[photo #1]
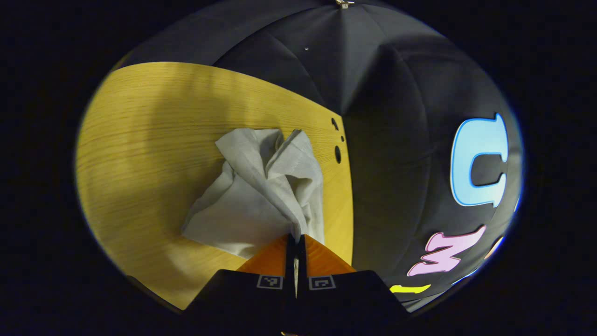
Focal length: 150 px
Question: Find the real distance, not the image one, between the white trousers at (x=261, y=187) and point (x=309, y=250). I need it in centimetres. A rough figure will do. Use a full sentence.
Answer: Between the white trousers at (x=261, y=187) and point (x=309, y=250), the distance is 7 cm.

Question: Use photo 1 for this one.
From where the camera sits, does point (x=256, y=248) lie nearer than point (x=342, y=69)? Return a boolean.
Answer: True

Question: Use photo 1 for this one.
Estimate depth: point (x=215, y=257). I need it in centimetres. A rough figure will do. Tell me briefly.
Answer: The picture puts point (x=215, y=257) at a depth of 10 cm.

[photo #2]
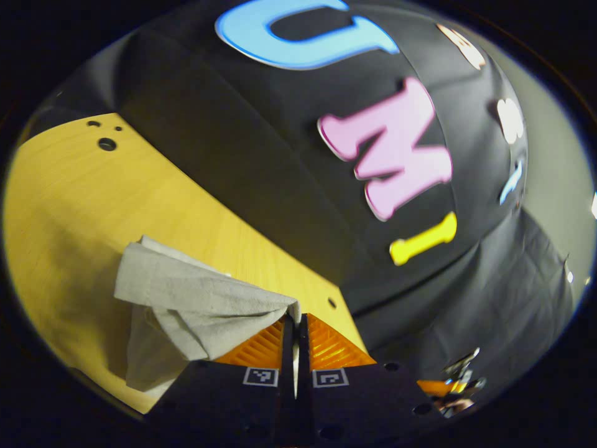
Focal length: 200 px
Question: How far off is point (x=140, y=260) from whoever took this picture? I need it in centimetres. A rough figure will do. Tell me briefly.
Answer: The scene depth at point (x=140, y=260) is 9 cm.

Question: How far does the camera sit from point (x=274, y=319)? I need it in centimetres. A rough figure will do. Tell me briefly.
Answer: Point (x=274, y=319) is at a depth of 12 cm.

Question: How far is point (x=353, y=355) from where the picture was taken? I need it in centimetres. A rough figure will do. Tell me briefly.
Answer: The range from the camera to point (x=353, y=355) is 8 cm.

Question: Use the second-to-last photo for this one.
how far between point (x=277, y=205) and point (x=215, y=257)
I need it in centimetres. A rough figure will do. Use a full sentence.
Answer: Taking depth into account, point (x=277, y=205) and point (x=215, y=257) are 9 cm apart.

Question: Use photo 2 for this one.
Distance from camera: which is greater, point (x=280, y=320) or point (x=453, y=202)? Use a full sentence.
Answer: From the camera's viewpoint, the farther of point (x=280, y=320) and point (x=453, y=202) is point (x=453, y=202).

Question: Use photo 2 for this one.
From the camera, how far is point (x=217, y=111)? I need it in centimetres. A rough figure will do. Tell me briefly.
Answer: Point (x=217, y=111) appears at a camera distance of 28 cm.

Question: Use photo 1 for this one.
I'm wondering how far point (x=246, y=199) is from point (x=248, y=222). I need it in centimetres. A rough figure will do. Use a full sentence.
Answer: Taking depth into account, point (x=248, y=222) and point (x=246, y=199) are 2 cm apart.

